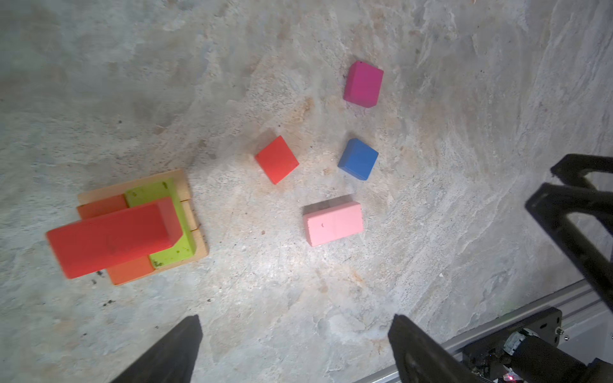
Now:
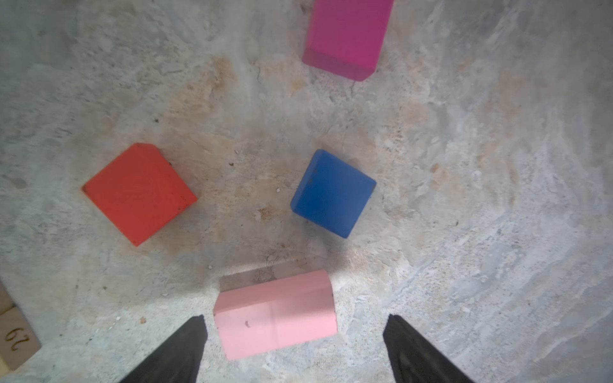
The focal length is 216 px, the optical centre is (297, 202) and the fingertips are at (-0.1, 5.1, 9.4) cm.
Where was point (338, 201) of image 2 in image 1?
[363, 161]
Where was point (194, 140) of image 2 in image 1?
[295, 135]
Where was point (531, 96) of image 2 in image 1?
[440, 114]
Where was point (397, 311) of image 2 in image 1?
[388, 225]
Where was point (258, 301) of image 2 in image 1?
[328, 212]
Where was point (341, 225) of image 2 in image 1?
[364, 173]
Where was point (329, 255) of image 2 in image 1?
[355, 193]
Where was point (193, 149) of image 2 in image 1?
[294, 139]
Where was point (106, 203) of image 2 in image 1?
[264, 163]
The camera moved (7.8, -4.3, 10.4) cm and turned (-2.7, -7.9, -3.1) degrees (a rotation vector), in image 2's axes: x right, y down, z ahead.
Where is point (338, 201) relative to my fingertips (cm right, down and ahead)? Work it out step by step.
Match in image 1: (363, 161)
Lens distortion: small
With the camera's turn undone = (363, 161) rotated by (2.7, 7.9, 3.1) degrees = (401, 152)
Disparity in x = 401 - 338 = 63 px
Pixels from centre = 401 - 297 = 104 px
Depth = (focal length * move right - pixels from centre * move ahead) / disparity = (216 * 7.8 - 104 * 10.4) / 63 = (1684.8 - 1081.6) / 63 = 603.2 / 63 = 9.6 cm
Right of the camera = (x - centre x) * depth / focal length = (338 - 297) * 9.6 / 216 = 1.8 cm
Down from the camera = (y - centre y) * depth / focal length = (201 - 202) * 9.6 / 216 = 0.0 cm
Offset = (right, down, depth) - fingertips = (1.8, 0.0, 9.6) - (-0.1, 5.1, 9.4) = (1.9, -5.1, 0.2) cm
If I closed now, would that point be between the fingertips? no
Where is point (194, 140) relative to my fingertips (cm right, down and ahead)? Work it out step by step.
Match in image 1: (295, 135)
Lens distortion: small
With the camera's turn undone = (295, 135) rotated by (2.7, 7.9, 3.1) degrees = (329, 124)
Disparity in x = 329 - 194 = 135 px
Pixels from centre = 329 - 297 = 32 px
Depth = (focal length * move right - pixels from centre * move ahead) / disparity = (216 * 7.8 - 32 * 10.4) / 135 = (1684.8 - 332.8) / 135 = 1352 / 135 = 10.0 cm
Right of the camera: about -4.8 cm
Down from the camera: about -2.7 cm
Offset = (right, down, depth) - fingertips = (-4.8, -2.7, 10.0) - (-0.1, 5.1, 9.4) = (-4.7, -7.8, 0.6) cm
If I closed now, would that point be between the fingertips? no
